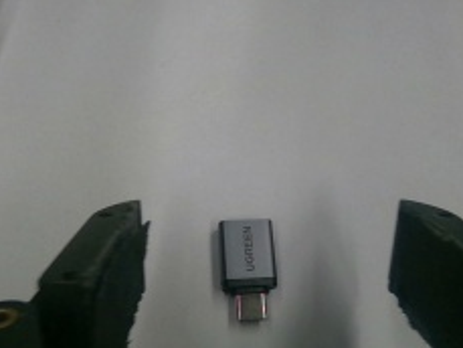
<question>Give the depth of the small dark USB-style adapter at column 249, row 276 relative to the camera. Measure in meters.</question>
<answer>~0.112 meters</answer>
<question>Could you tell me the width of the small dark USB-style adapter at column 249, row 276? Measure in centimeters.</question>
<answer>~1.4 centimeters</answer>
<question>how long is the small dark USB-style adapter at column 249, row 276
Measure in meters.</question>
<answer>~0.026 meters</answer>
